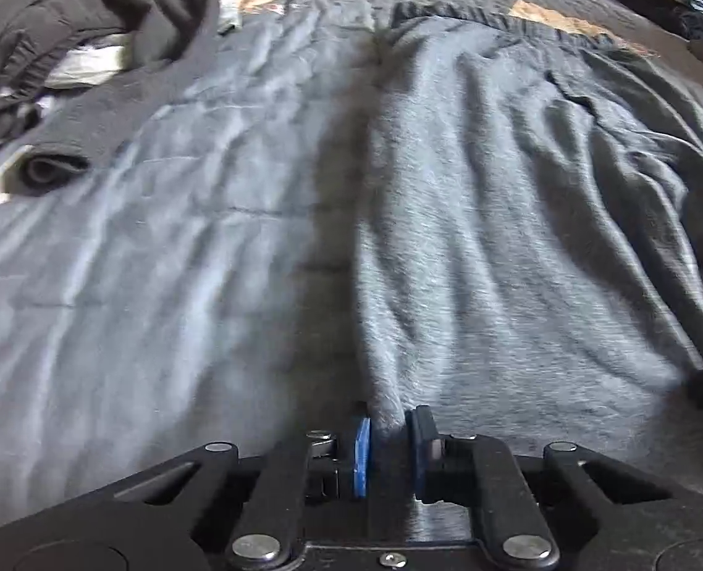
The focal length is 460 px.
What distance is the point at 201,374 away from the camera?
169 millimetres

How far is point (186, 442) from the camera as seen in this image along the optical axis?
0.494 feet

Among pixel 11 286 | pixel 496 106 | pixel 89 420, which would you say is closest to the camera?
pixel 89 420

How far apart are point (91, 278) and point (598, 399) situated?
0.232 m

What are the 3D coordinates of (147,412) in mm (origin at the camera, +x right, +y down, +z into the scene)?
(-77, 46, 157)

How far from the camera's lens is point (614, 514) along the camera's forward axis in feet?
0.196

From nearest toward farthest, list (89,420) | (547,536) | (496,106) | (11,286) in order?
1. (547,536)
2. (89,420)
3. (11,286)
4. (496,106)

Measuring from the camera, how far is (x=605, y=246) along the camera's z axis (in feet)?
0.666

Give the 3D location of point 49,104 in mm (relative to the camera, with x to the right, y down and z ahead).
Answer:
(-256, -152, 306)

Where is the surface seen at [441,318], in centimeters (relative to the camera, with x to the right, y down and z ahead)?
(3.6, 1.3, 18.3)

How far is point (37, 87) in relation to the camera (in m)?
0.294

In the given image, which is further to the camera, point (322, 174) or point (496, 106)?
point (496, 106)

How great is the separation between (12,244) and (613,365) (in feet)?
1.020

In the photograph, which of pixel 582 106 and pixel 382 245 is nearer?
pixel 382 245

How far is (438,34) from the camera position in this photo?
35.5cm

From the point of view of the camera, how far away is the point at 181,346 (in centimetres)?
17.7

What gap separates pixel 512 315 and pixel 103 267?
19.0cm

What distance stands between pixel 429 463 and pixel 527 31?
455 mm

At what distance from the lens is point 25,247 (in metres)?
0.209

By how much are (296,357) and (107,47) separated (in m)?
0.341

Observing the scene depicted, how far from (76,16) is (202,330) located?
34.2 centimetres

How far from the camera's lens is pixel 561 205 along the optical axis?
0.743ft
